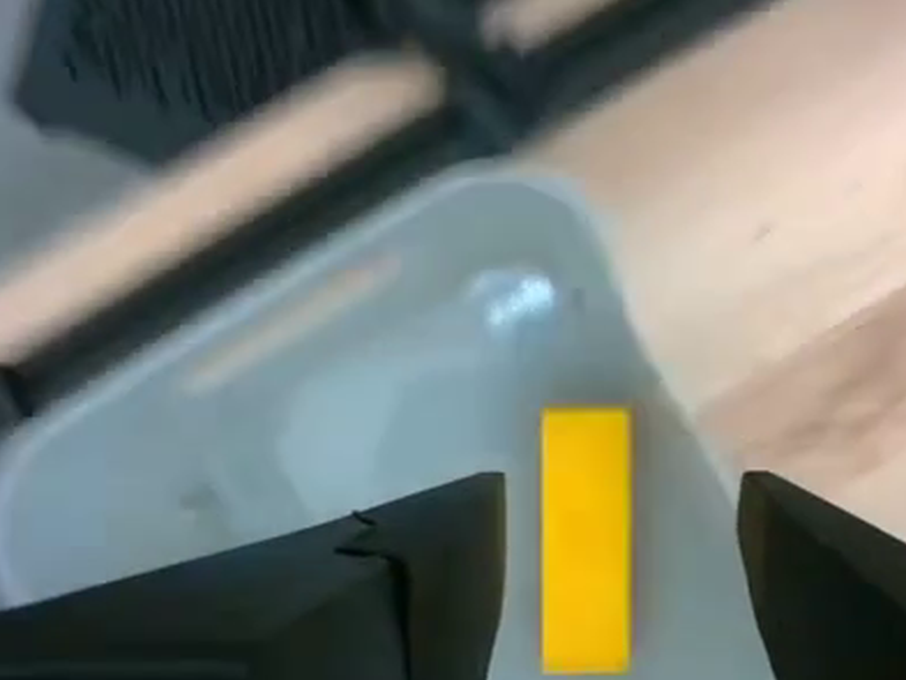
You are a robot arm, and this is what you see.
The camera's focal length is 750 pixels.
Input: Judging by the image, how wide do you think the yellow bar is? (in cm) Format: JSON
Output: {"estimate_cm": 2.6}
Input: How long is the yellow bar, as best you can tell? (in cm) Format: JSON
Output: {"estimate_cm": 7.4}
Input: Estimate depth: the yellow bar. (in cm) Format: JSON
Output: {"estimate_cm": 20.7}
